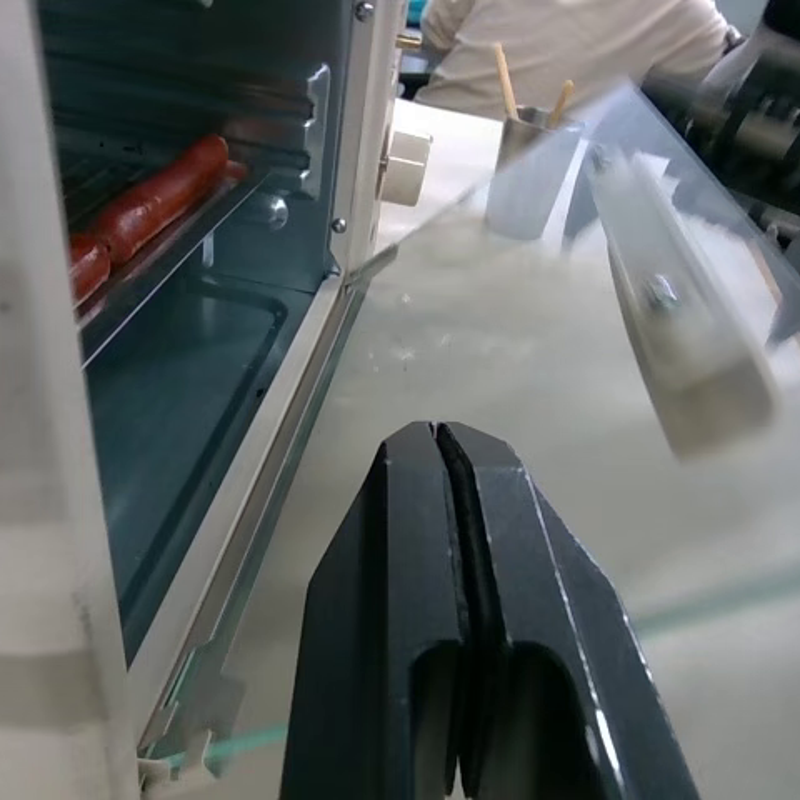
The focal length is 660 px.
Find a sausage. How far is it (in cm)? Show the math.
Position in the image: (157, 200)
Edge pixels: (149, 179), (179, 216)
Apparent span = √((179 − 149)² + (216 − 179)²) = 48 px
True span ≈ 1.7 cm
Distance from the camera = focal length × true span / apparent span = 660 × 1.7 / 48 = 23.4 cm
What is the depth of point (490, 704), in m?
0.062
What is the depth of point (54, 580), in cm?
8.3
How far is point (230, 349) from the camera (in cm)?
31.4
